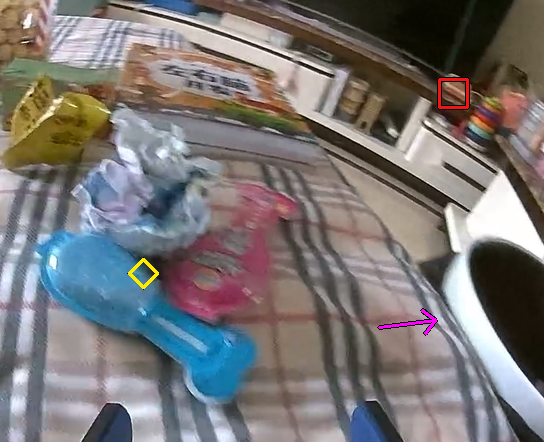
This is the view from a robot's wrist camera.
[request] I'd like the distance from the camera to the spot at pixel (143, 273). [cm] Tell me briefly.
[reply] Somewhere near 16.7 cm.
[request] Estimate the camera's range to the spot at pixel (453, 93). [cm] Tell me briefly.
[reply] Depth: 150.4 cm.
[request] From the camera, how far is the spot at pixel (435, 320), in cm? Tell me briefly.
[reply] Roughly 21.8 cm from the viewpoint.
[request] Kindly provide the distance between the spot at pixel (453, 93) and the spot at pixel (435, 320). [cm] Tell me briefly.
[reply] approx 157.0 cm
